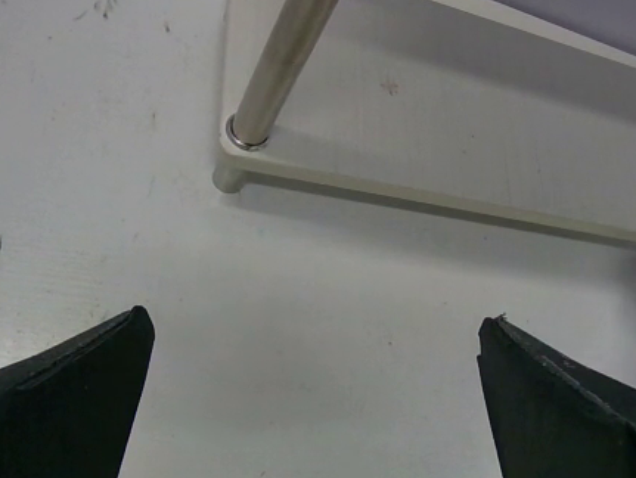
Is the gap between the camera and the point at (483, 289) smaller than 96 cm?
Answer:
Yep.
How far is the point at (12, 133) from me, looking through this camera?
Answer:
40.2 cm.
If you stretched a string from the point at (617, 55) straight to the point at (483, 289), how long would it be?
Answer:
41.3 cm.
